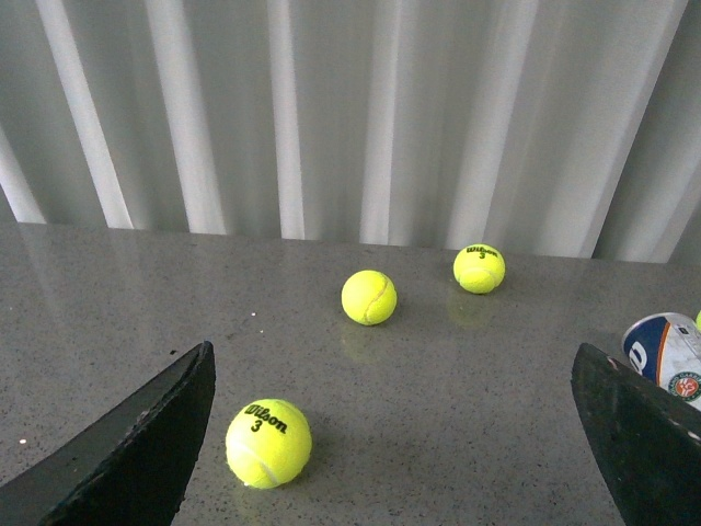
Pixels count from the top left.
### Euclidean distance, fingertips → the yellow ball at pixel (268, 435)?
About 25.4 cm.

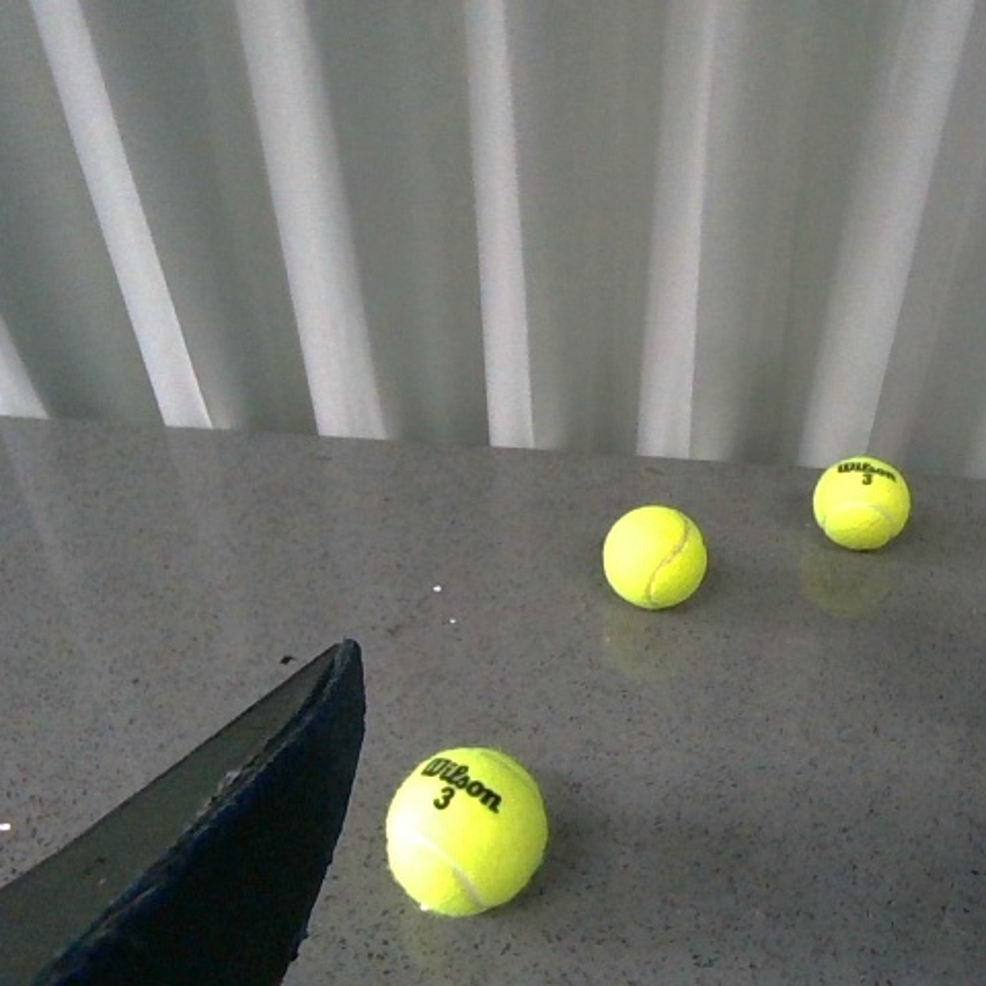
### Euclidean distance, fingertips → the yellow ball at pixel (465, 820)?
About 25.2 cm.

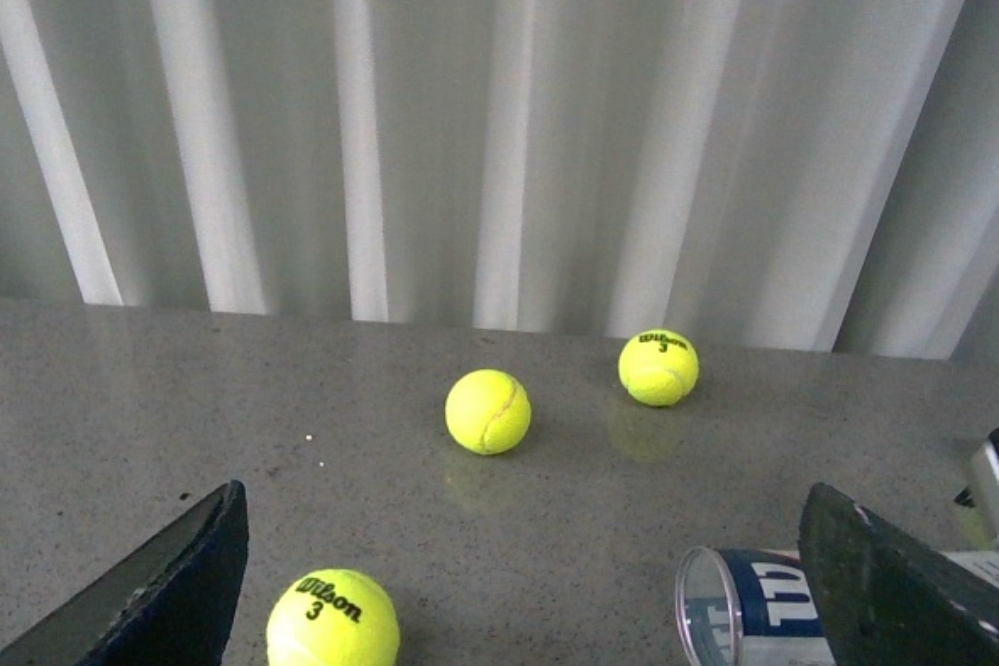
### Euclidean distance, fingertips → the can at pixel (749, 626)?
About 27.6 cm.

